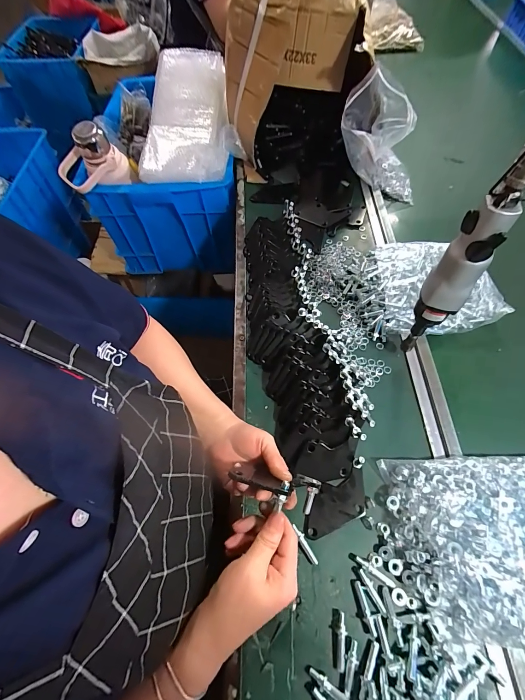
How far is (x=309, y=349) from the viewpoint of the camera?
0.49 metres

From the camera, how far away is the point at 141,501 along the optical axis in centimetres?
23.9

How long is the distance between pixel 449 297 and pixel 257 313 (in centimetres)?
28.6

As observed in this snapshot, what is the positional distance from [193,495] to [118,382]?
13.8 cm

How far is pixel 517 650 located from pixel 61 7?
289.3cm

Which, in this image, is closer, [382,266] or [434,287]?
[434,287]

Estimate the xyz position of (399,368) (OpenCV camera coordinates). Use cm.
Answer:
(22.1, 2.9, 50.3)

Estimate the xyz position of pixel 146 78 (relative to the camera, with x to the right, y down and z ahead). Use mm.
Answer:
(-353, -829, 946)

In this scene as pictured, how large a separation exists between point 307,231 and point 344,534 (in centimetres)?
54.4

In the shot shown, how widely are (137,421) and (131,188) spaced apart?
25.92 inches

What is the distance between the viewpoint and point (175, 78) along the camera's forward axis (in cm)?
71.3

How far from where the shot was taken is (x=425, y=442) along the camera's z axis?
445 mm

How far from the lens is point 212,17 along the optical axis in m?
0.92

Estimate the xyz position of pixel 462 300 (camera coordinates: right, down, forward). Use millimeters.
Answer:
(238, -59, 370)

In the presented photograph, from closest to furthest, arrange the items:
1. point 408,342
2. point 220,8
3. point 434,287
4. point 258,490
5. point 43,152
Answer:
point 258,490, point 434,287, point 408,342, point 220,8, point 43,152

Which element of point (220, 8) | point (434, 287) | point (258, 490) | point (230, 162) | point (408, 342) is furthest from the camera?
point (220, 8)

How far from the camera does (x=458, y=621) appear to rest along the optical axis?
34.3 cm

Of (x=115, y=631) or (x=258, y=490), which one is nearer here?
(x=115, y=631)

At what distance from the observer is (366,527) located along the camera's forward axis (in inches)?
15.73

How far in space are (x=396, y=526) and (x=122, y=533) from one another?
33.4 cm

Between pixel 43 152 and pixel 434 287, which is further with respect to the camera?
pixel 43 152

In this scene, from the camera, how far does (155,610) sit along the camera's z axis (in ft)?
0.78

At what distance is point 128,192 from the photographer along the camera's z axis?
0.72 metres
